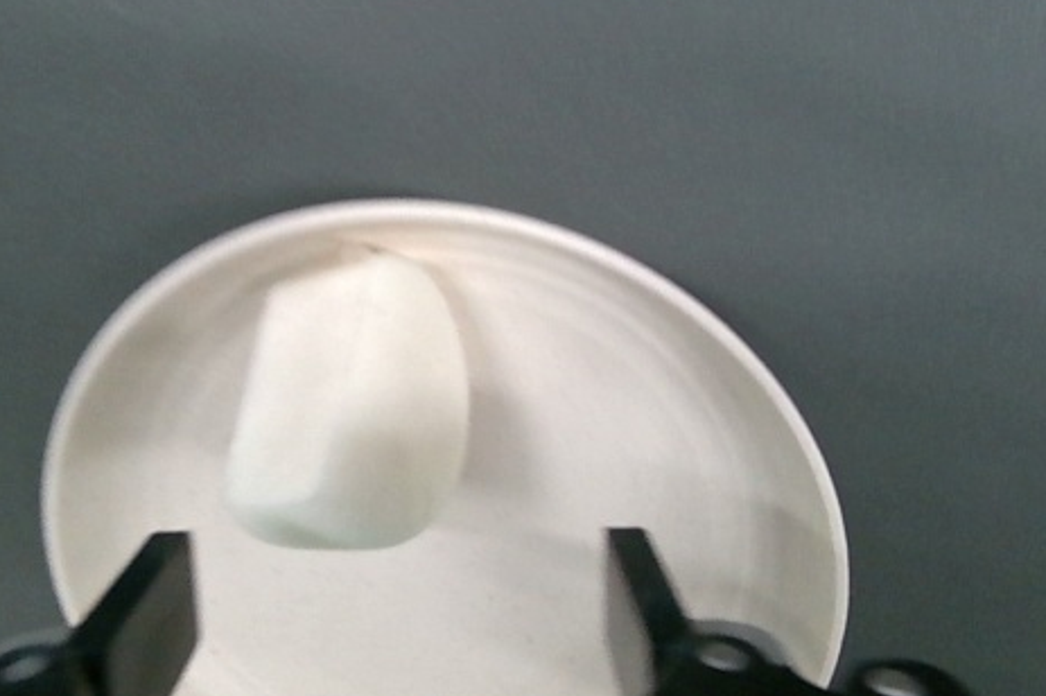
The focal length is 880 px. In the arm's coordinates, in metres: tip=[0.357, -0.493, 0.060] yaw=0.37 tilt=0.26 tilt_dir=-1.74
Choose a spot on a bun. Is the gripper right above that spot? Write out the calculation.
Bun: at (353, 412)
Spot straight below the gripper: (424, 522)
Gap right in the picture ~ -0.014 m
Gap up in the picture ~ 0.025 m
Picture right, in the arm's axes = (cos(yaw), sin(yaw)) = (cos(0.37), sin(0.37)) = (0.932, 0.362)
Picture up, in the arm's axes = (-sin(yaw), cos(yaw)) = (-0.362, 0.932)
Move = gap right * picture right + gap up * picture up = -0.014 * (0.932, 0.362) + 0.025 * (-0.362, 0.932) = (-0.022, 0.018) m
New position = tip + move = (0.357, -0.493) + (-0.022, 0.018) = (0.335, -0.475) m
Distance to move = sqrt((-0.022)**2 + 0.018**2) = 0.028 m
Lined up (within 0.02 m)? 0.028 >= 0.02, so no
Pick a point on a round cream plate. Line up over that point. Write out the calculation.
Round cream plate: at (629, 396)
Spot straight below the gripper: (424, 522)
Gap right in the picture ~ 0.045 m
Gap up in the picture ~ 0.014 m
Picture right, in the arm's axes = (cos(yaw), sin(yaw)) = (cos(0.37), sin(0.37)) = (0.932, 0.362)
Picture up, in the arm's axes = (-sin(yaw), cos(yaw)) = (-0.362, 0.932)
Move = gap right * picture right + gap up * picture up = 0.045 * (0.932, 0.362) + 0.014 * (-0.362, 0.932) = (0.037, 0.029) m
New position = tip + move = (0.357, -0.493) + (0.037, 0.029) = (0.394, -0.464) m
Distance to move = sqrt(0.037**2 + 0.029**2) = 0.047 m
Lined up before moving (within 0.02 m)? 0.047 >= 0.02, so no
